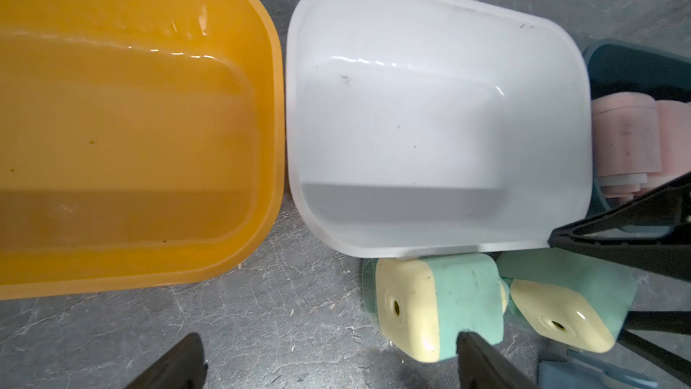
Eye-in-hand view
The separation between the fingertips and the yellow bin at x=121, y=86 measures 21.1 cm.
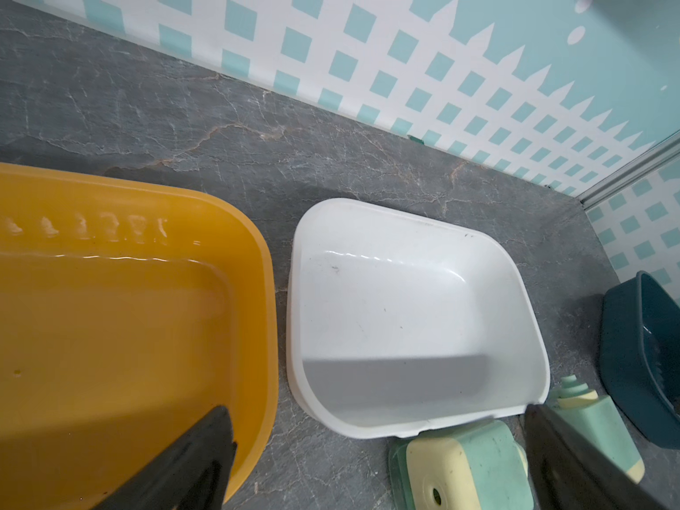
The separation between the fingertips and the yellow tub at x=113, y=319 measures 19.1 cm.
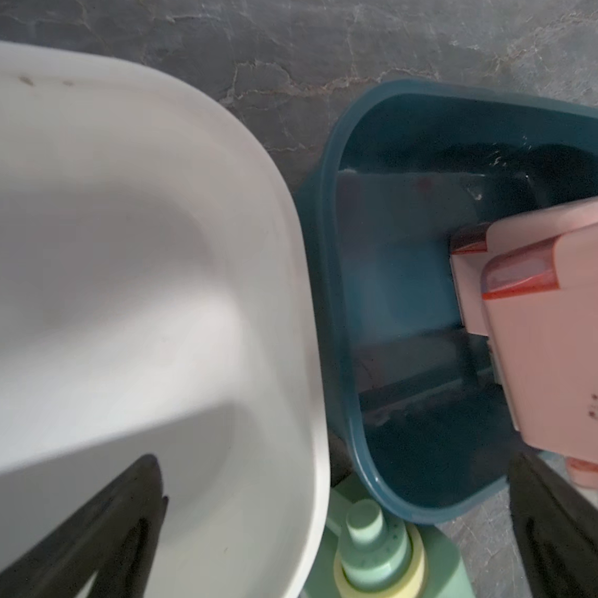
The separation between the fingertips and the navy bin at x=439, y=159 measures 17.9 cm.
